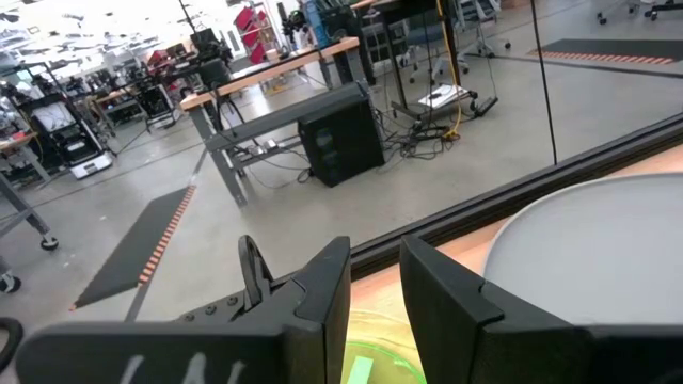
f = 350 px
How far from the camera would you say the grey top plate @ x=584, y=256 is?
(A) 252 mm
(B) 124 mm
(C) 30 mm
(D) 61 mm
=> (A)
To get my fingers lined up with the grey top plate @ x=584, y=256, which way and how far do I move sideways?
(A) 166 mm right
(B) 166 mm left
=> (A)
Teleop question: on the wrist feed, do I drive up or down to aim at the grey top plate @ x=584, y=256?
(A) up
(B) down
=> (B)
